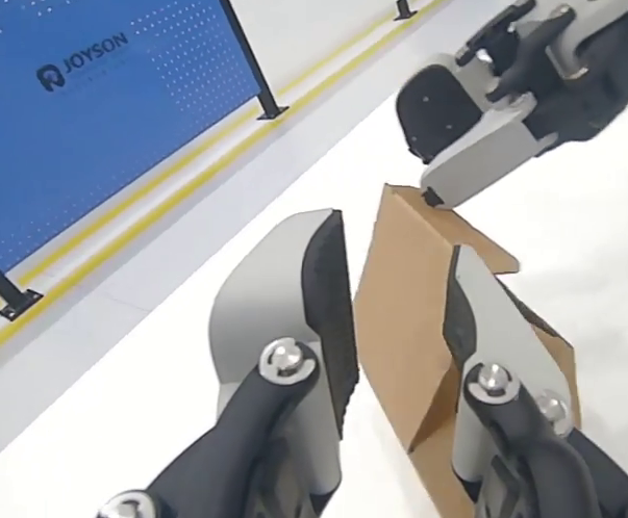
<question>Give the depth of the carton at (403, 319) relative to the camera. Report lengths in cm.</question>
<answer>19.5</answer>
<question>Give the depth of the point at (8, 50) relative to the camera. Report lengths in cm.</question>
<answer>182.0</answer>
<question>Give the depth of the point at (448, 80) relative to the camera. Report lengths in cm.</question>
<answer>22.2</answer>
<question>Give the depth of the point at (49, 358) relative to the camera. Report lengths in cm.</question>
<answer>166.9</answer>
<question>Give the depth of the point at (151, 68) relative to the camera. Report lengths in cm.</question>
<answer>218.5</answer>
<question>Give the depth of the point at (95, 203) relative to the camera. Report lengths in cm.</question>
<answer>214.9</answer>
